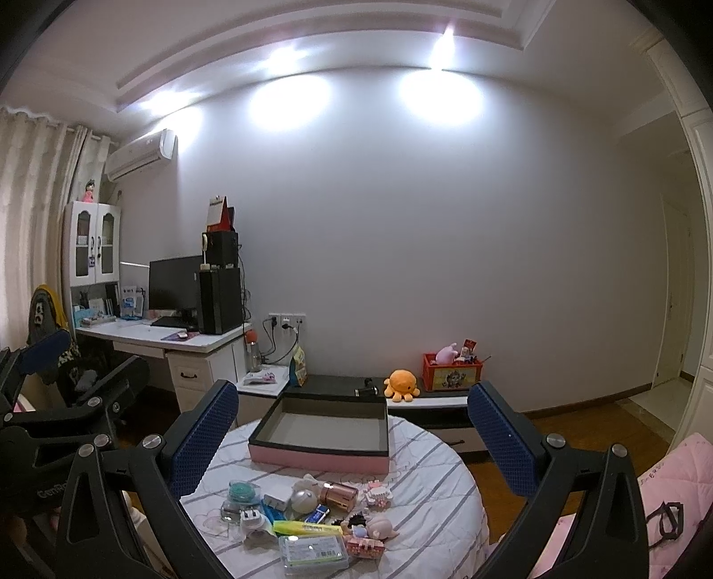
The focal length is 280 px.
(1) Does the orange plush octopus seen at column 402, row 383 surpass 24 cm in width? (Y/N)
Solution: N
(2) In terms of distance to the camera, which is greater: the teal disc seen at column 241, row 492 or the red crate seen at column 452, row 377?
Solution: the red crate
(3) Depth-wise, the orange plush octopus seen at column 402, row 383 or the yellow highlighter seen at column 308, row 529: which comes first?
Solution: the yellow highlighter
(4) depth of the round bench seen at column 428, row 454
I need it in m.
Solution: 0.493 m
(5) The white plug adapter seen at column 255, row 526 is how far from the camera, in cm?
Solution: 27.0 cm
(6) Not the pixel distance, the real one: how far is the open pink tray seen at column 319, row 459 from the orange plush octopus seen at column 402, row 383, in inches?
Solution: 37.8 in
